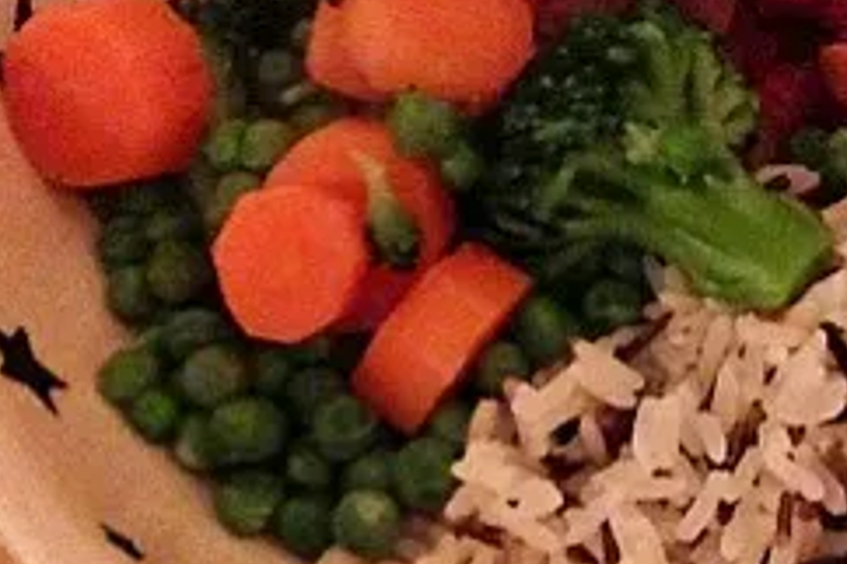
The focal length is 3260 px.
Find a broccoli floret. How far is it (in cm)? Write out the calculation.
Location: (645, 162)
Endpoints: (523, 78), (813, 274)
Span in pixels = √((813 − 523)² + (274 − 78)²) = 350 px
Real span ≈ 5.3 cm
Distance = focal length × real span ÷ span in pixels = 3260 × 5.3 ÷ 350 = 49.4 cm
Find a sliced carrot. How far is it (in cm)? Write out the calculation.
Location: (106, 89)
Endpoints: (5, 99), (211, 78)
Span in pixels = √((211 − 5)² + (99 − 78)²) = 207 px
Real span ≈ 3.2 cm
Distance = focal length × real span ÷ span in pixels = 3260 × 3.2 ÷ 207 = 50.4 cm
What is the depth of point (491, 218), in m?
0.497
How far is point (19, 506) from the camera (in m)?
0.462
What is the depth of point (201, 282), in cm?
49.7
